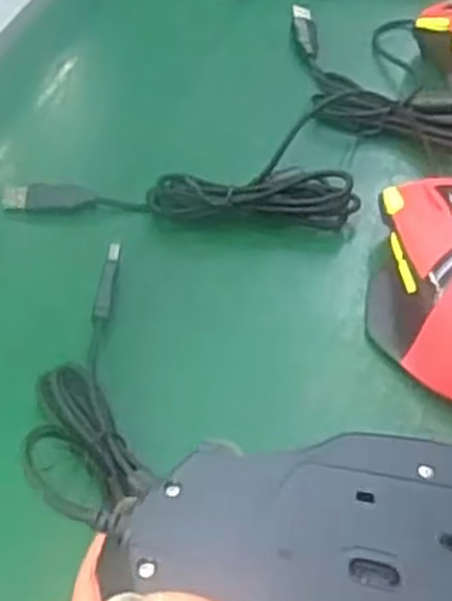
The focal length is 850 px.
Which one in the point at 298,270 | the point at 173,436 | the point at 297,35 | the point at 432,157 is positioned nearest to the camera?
the point at 173,436

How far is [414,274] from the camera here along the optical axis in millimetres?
354

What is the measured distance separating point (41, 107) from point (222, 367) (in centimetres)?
24.8

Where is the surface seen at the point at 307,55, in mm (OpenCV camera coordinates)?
(49, -147, 507)

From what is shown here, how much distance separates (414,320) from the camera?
1.142 ft

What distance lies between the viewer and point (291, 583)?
0.605 feet

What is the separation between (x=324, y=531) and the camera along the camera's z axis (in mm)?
195

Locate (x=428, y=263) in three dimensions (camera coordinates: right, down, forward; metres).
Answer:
(0.084, -0.016, 0.350)

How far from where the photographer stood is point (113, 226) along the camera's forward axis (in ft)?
1.370

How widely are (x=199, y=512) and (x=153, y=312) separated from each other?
0.186 meters

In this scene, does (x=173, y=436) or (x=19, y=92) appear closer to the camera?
(x=173, y=436)

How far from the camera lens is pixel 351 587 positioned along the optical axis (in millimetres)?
185

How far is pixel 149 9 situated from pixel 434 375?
13.91 inches

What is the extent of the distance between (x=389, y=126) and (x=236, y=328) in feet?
0.519

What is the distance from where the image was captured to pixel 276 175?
0.427 m

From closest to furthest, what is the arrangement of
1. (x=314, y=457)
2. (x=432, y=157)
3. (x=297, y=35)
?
(x=314, y=457), (x=432, y=157), (x=297, y=35)

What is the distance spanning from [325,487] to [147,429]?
0.477ft

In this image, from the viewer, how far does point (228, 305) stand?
0.385 meters

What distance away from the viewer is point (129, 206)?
16.94 inches

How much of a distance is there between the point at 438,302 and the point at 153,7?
1.102ft

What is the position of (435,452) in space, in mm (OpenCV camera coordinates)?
(54, 39, 218)

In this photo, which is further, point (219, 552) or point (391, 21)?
point (391, 21)

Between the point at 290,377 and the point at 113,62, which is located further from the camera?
the point at 113,62
